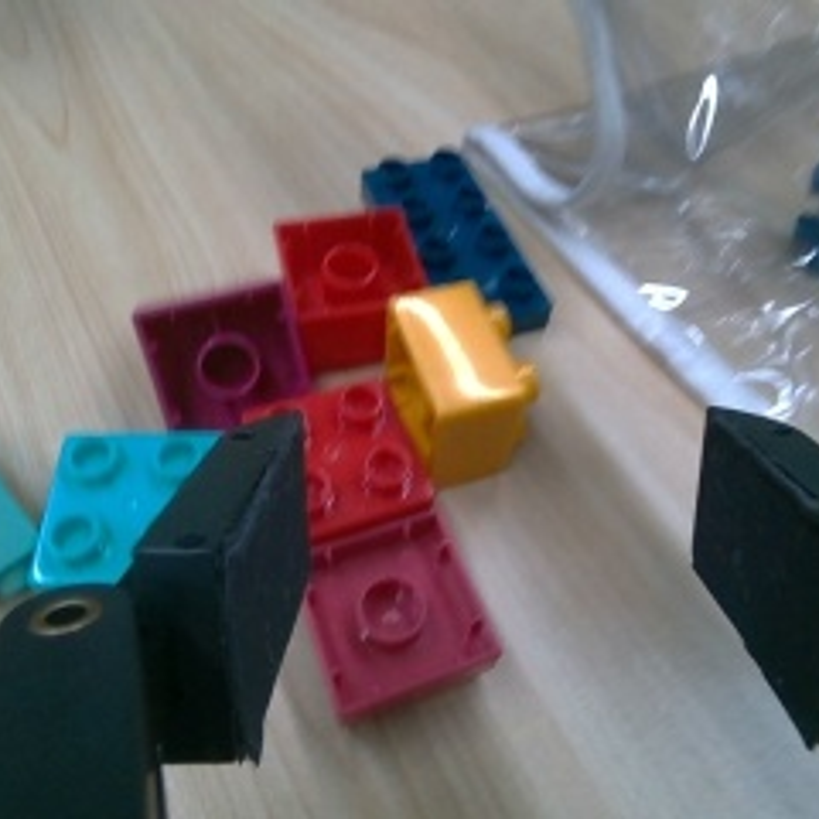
(1) Which way along the image's horizontal axis does the turquoise brick at [107, 503] need to go to meet the dark blue brick at [462, 230]? Reply with left or right.
Solution: right
(2) Is the yellow brick at [462, 380] narrow enough to fit between fingers with a 4 centimetres opening?
Solution: yes
(3) Taking the turquoise brick at [107, 503] as the fixed target, in which direction, right or left, must the yellow brick at [462, 380] travel within the frame?
Solution: left
(4) To place the yellow brick at [462, 380] at the dark blue brick at [462, 230], would a person move it down or up in the picture?
Solution: up
(5) Which direction in the image, down or up, should the yellow brick at [462, 380] be moved toward the turquoise brick at [107, 503]?
Solution: down
